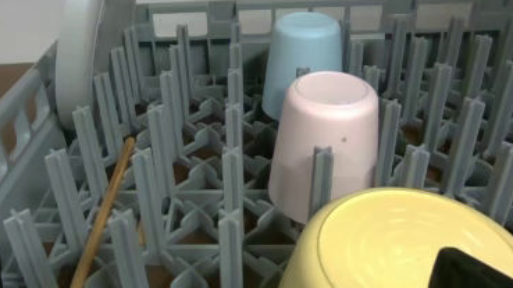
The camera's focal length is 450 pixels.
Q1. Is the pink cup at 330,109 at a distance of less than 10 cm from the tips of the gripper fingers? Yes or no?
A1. No

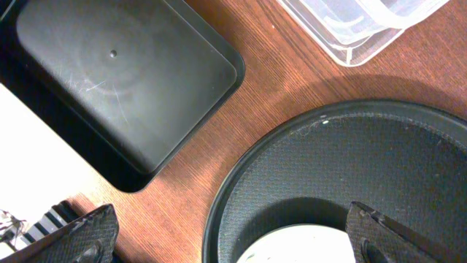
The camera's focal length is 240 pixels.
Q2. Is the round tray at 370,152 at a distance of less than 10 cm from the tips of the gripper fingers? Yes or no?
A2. No

